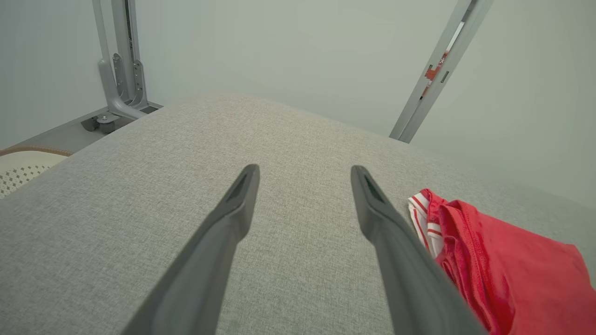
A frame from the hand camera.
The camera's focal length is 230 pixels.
Of pixel x=173, y=223 and pixel x=235, y=137, which one is farther from the camera?
Ranking pixel x=235, y=137 and pixel x=173, y=223 by depth, the farther comes out as pixel x=235, y=137.
Find the depth of the garment @ x=512, y=270.
Looking through the camera, the garment @ x=512, y=270 is about 19.7 centimetres away.
Estimate the distance between the camera and pixel x=285, y=307.
Looking through the camera, pixel x=285, y=307 is about 17.7 centimetres away.
Pick the nearer of pixel x=188, y=59 and pixel x=346, y=47.
Of pixel x=346, y=47 and pixel x=188, y=59, the one nearer the lens is pixel x=346, y=47.
Please report the distance between the lens and pixel x=270, y=15.
The range from the camera to pixel x=270, y=15 is 67.7 centimetres.
How far from pixel x=285, y=307 is the garment @ x=512, y=270?
The distance separating the garment @ x=512, y=270 and pixel x=285, y=307 is roughly 20.7 centimetres.
